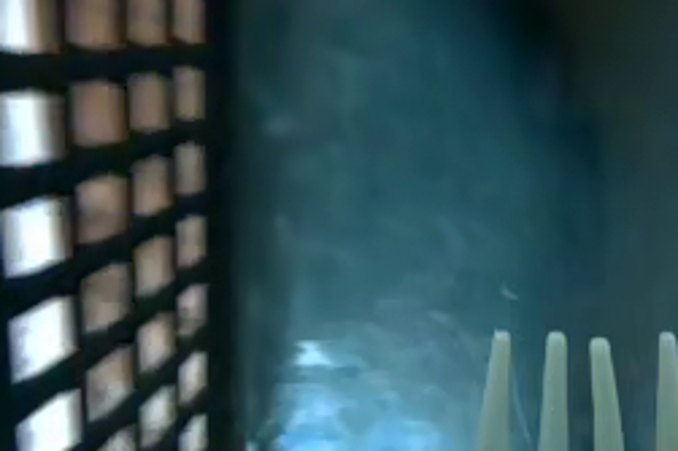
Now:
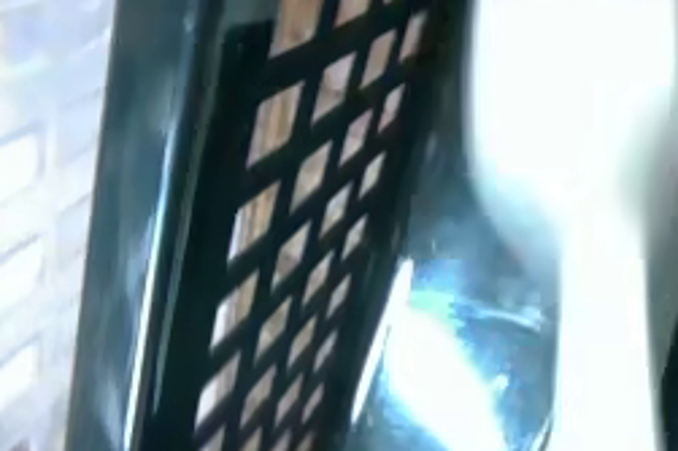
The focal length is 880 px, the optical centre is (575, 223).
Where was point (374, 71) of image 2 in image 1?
[153, 428]
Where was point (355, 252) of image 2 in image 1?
out of view
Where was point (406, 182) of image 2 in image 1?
out of view
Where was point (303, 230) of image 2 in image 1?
out of view
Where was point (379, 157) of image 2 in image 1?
out of view
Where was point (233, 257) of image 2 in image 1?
out of view
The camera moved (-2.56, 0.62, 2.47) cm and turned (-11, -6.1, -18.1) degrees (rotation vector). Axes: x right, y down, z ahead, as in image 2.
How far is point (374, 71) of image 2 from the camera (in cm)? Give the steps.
Same point in image 1: (153, 428)
Lens distortion: small
Corrected for the turn = (153, 428) rotated by (11, 6.1, 18.1) degrees = (252, 135)
Disparity in x = 252 - 374 = -122 px
Pixels from centre = 252 - 575 = -323 px
Depth = (focal length * move right - pixels from centre * move ahead) / disparity = (880 * (-2.56) - (-323) * 2.47) / (-122) = (-2252.8 - (-797.81)) / (-122) = -1454.99 / (-122) = 11.9 cm
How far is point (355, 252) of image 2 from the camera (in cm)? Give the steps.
Same point in image 1: out of view, so can't triangulate
Depth by eye ≈ 14.6 cm
